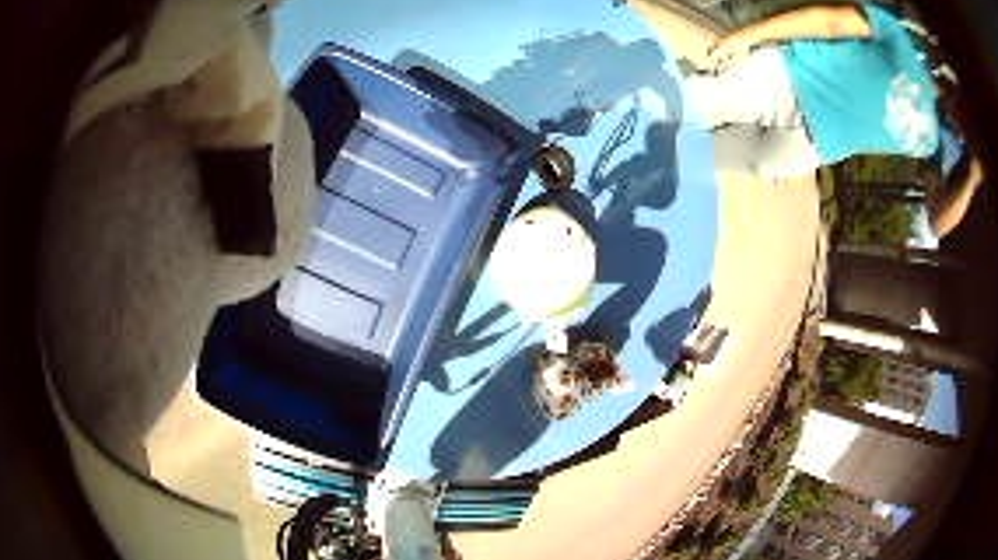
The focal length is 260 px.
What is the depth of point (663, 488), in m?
2.355
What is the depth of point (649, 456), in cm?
204.1
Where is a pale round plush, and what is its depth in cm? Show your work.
Position in the image: (544, 260)
Opposite edges: (520, 215), (566, 309)
Size in the image = √((566 - 520)² + (309 - 215)²) = 105 px
Physical size ≈ 12.1 cm
Depth = focal length × physical size / size in the image = 260 × 12.1 / 105 = 30.0 cm
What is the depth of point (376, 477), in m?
0.360
